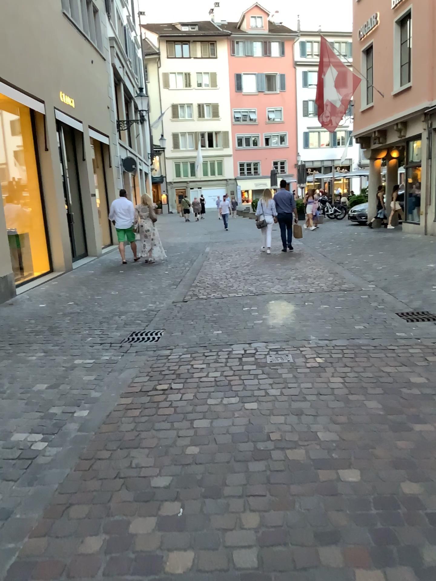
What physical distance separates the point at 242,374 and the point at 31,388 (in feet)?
5.35

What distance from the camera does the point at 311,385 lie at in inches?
134

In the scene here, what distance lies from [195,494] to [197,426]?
0.70 meters

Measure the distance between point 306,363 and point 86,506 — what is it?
84.9 inches

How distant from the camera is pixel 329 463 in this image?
7.87 feet

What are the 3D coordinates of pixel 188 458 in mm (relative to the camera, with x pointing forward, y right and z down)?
(2547, -151, 924)

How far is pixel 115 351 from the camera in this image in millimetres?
4512

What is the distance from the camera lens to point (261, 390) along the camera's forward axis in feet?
11.1

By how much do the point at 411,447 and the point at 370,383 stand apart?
89cm

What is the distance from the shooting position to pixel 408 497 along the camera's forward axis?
82.2 inches

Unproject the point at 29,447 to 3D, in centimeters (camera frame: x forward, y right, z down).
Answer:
(283, -110, 96)

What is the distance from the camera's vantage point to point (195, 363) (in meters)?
4.07

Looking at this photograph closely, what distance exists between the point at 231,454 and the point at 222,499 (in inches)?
15.6

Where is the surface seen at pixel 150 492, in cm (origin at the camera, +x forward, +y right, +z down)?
(228, -32, 99)

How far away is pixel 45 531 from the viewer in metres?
2.06

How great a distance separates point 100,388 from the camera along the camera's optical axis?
3.67 metres

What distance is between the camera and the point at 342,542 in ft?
6.02
